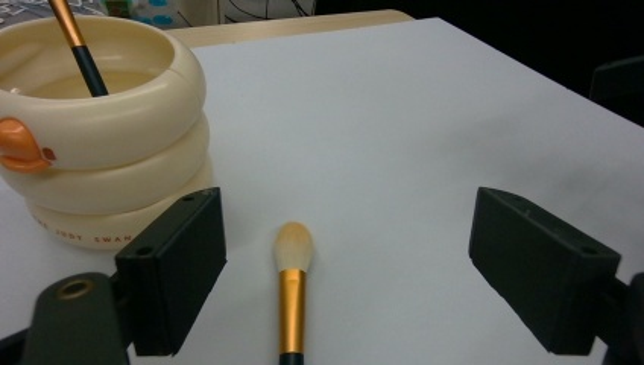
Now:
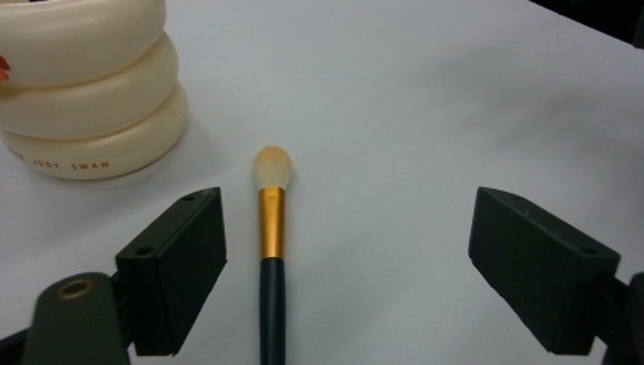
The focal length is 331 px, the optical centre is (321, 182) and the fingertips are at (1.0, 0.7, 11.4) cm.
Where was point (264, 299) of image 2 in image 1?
out of view
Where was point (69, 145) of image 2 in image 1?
[95, 219]
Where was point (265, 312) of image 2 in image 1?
out of view
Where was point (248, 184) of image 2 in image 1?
[268, 260]
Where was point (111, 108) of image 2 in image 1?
[143, 187]
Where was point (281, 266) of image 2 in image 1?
[301, 359]
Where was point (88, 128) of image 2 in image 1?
[117, 206]
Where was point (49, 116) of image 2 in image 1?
[82, 195]
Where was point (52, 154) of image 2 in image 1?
[76, 227]
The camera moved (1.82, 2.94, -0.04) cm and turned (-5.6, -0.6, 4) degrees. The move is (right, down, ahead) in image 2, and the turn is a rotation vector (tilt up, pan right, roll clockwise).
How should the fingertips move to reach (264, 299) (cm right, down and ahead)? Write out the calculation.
Match in image 1: out of view, so can't triangulate
Depth by eye ≈ 15.8 cm
Right of the camera = (x − centre x) × depth / focal length = (264 − 321) × 15.8 / 331 = -2.7 cm
Down from the camera = (y − centre y) × depth / focal length = (299 − 182) × 15.8 / 331 = 5.6 cm
From the fingertips = (right, down, depth) − fingertips = (-2.7, 5.6, 15.8) − (1.0, 0.7, 11.4) = (-3.7, 4.9, 4.4) cm
Between the fingers? no
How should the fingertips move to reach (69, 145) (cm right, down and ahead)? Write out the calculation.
Match in image 1: (95, 219)
Lens distortion: small
Without the rotation = (95, 219) rotated by (5.6, 0.6, -4) degrees = (104, 202)
Parallax in y = 202 − 145 = 57 px
Pixels from centre = 202 − 182 = 20 px
Depth = (focal length × move down − pixels from centre × move ahead) / parallax = (331 × 2.94 − 20 × (-0.04)) / 57 = (973.14 − (-0.8)) / 57 = 973.94 / 57 = 17.1 cm
Right of the camera ≈ -13.2 cm
Down from the camera ≈ -2.0 cm
From the fingertips = (right, down, depth) − fingertips = (-13.2, -2.0, 17.1) − (1.0, 0.7, 11.4) = (-14.2, -2.7, 5.7) cm
Between the fingers? no
